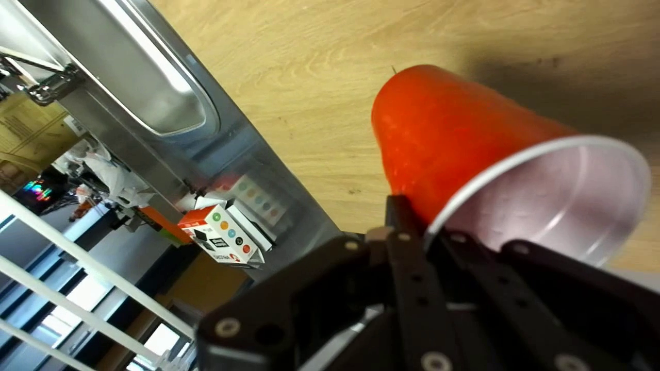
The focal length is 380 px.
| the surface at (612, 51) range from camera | 25.5 cm. |
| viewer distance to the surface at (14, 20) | 74.8 cm. |
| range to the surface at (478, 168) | 12.4 cm. |
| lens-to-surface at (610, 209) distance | 16.1 cm. |
